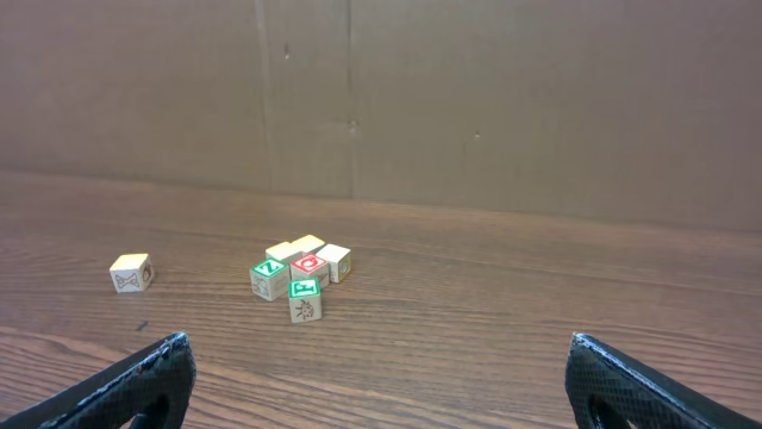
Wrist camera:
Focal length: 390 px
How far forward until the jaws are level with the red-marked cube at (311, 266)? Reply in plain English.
Looks like 0.284 metres.
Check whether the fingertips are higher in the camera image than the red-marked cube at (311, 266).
No.
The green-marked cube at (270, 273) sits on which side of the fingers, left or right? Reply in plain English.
Left for the green-marked cube at (270, 273).
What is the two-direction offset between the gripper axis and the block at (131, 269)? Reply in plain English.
The sideways and vertical offset from the gripper's axis to the block at (131, 269) is 0.266 metres left and 0.156 metres down.
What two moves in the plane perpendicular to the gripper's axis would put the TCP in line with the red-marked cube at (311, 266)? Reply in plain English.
Aligning the claw with the red-marked cube at (311, 266) in the tool frame takes 0.073 metres left and 0.155 metres down.
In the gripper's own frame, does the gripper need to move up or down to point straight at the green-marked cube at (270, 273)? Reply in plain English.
In the gripper's own frame, the vertical direction toward the green-marked cube at (270, 273) is down.
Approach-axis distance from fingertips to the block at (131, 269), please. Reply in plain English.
It's 0.275 metres.
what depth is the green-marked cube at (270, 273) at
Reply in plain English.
Around 0.403 metres.
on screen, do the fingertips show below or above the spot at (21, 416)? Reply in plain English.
In the picture, the fingertips are above the spot at (21, 416).
